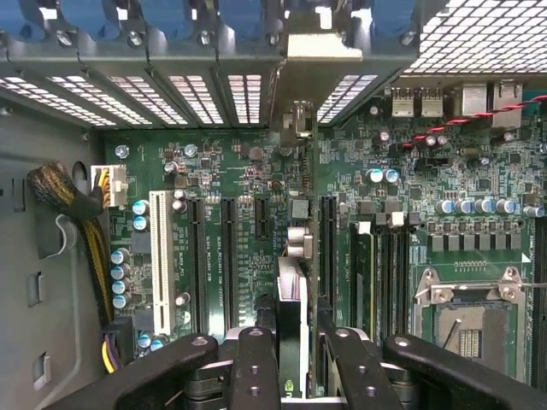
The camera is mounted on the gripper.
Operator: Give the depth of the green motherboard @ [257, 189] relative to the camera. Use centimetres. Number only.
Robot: 21.0
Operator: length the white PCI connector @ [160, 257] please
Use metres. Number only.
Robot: 0.085
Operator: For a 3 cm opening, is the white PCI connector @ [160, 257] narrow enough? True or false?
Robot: True.
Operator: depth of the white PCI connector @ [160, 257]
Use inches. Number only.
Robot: 7.8
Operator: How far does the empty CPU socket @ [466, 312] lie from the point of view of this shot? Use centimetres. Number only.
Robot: 21.8
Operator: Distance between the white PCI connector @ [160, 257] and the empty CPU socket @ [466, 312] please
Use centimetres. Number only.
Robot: 19.8
